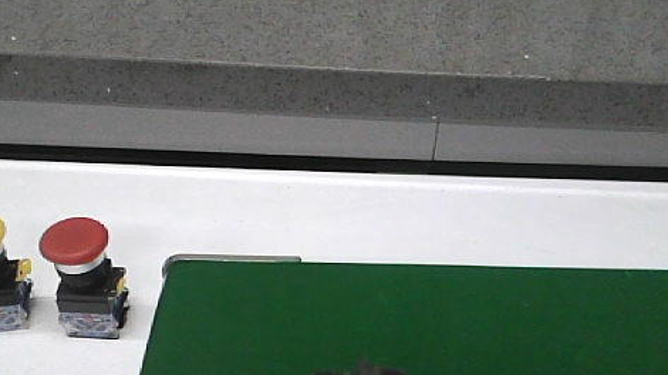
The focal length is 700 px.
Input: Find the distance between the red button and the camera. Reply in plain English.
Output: Close to 40.6 centimeters.
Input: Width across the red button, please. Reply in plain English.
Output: I'd say 3.7 centimeters.
